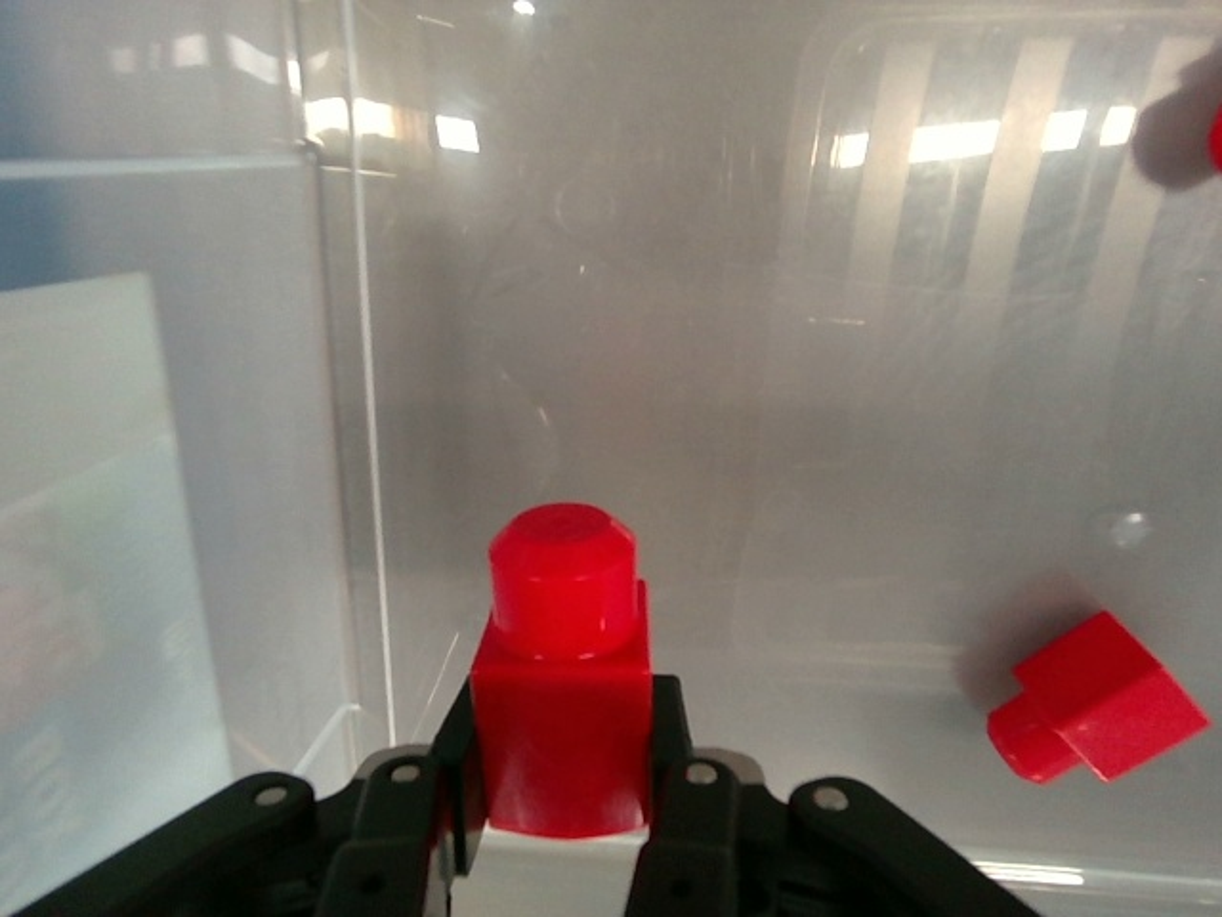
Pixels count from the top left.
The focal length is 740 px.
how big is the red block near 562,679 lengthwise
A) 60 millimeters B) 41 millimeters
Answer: A)
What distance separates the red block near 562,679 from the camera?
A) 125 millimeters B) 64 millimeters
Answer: A)
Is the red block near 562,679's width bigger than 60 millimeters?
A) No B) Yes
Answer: A)
